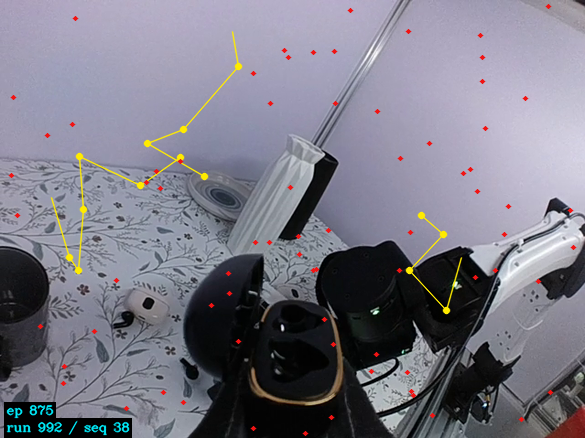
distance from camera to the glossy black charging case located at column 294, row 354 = 78 mm
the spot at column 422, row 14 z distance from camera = 773 mm
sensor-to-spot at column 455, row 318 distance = 235 mm
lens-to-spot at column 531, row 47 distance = 580 mm
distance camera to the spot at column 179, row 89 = 590 mm
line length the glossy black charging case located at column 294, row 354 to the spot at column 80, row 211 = 497 mm
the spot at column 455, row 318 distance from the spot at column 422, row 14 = 941 mm
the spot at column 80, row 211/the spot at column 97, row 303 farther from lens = The spot at column 80, row 211
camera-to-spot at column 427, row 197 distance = 802 mm
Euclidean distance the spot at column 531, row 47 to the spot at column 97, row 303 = 1081 mm
